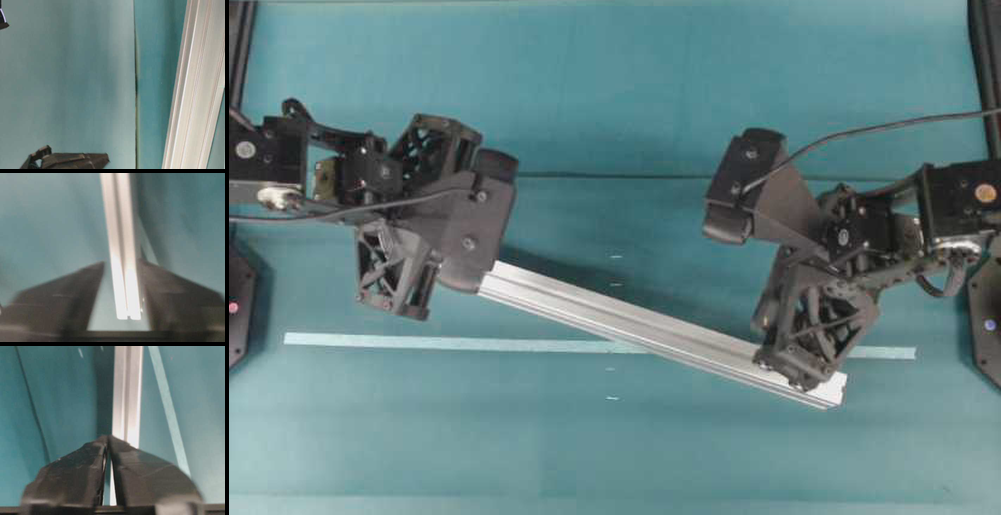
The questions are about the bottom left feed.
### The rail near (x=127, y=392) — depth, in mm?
251 millimeters

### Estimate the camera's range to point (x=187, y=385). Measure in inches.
11.7 inches

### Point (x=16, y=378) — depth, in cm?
32.5 centimeters

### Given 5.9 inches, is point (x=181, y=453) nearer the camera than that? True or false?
False

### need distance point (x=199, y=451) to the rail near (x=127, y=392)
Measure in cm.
13.5 centimeters

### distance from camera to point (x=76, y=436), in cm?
31.8 centimeters

